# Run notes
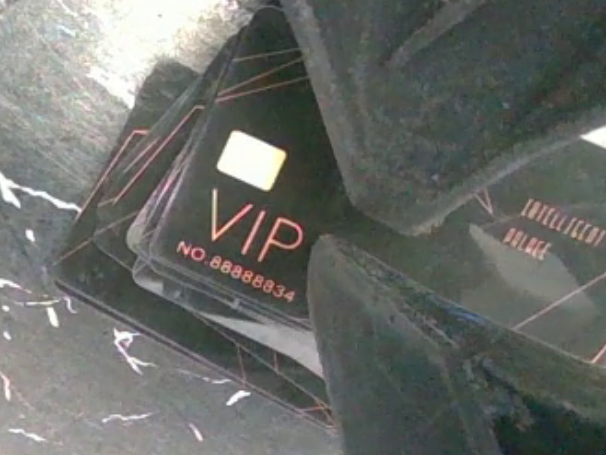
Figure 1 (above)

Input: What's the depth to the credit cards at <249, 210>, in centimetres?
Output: 15.8 cm
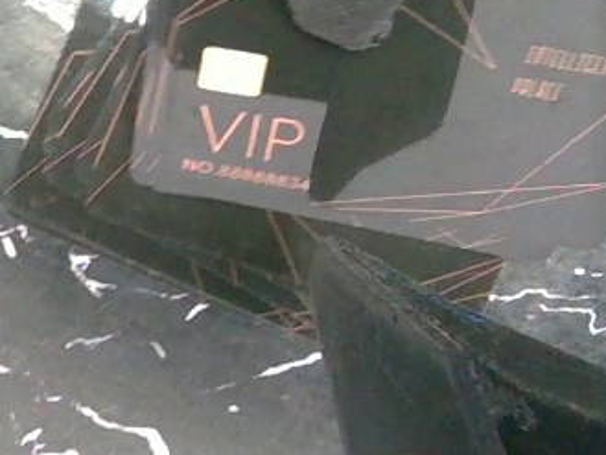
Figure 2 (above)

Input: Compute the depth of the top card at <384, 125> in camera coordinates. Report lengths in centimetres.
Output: 16.3 cm
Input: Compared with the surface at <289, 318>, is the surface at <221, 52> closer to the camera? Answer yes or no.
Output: yes
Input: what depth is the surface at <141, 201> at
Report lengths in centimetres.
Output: 16.4 cm
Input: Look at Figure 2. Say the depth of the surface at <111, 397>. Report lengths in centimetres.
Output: 18.4 cm
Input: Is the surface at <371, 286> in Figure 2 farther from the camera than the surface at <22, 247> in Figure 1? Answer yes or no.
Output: no
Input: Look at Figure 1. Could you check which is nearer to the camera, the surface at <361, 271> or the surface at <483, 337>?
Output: the surface at <483, 337>
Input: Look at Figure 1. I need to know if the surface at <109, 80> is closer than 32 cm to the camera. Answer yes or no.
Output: yes
